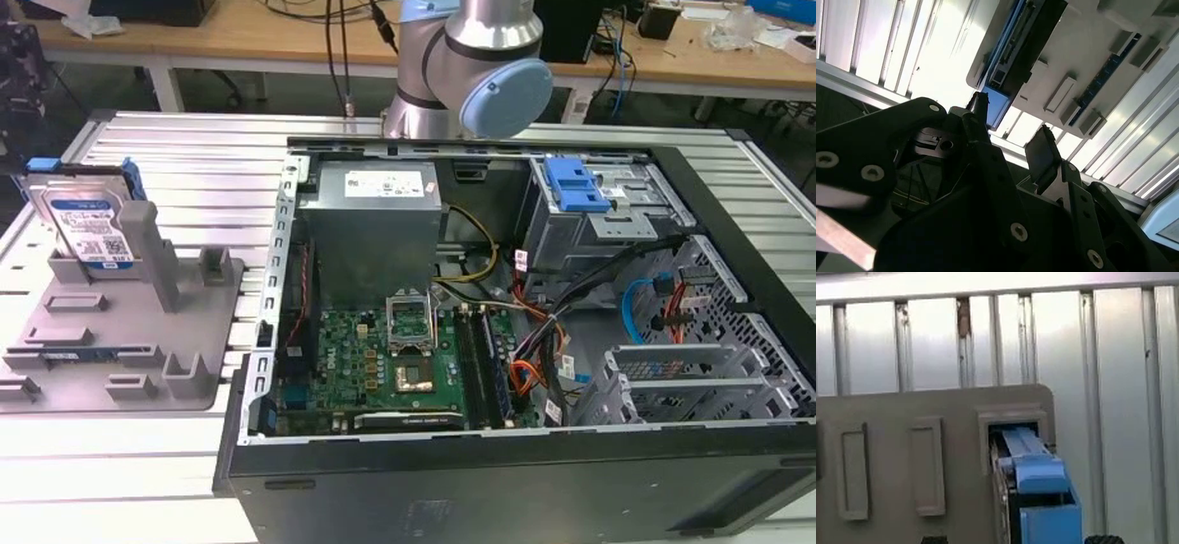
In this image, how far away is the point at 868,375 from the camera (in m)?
0.328

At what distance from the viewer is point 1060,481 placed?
0.558ft

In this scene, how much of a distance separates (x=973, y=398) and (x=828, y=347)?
0.325 ft

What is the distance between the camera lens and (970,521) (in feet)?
1.076

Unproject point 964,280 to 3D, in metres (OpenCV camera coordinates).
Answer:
(-0.021, -0.082, 0.325)

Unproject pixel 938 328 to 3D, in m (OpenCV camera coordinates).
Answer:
(-0.038, -0.051, 0.327)

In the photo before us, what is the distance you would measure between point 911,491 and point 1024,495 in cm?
16.3

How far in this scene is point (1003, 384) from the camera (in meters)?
0.331

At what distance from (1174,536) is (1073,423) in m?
0.099

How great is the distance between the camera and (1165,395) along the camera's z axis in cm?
33.5

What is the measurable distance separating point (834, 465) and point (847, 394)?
46 mm

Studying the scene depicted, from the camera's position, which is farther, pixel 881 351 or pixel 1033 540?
pixel 881 351

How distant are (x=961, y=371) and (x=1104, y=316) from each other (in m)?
0.098

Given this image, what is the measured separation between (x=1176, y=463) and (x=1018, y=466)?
7.73 inches

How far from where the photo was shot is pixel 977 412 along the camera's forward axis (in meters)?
0.323

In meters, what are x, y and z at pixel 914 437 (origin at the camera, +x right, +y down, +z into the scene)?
(-0.051, 0.017, 0.315)

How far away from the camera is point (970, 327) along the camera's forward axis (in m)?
0.330

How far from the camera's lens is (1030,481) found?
0.559ft

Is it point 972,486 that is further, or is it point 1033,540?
point 972,486

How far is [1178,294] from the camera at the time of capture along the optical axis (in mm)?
331
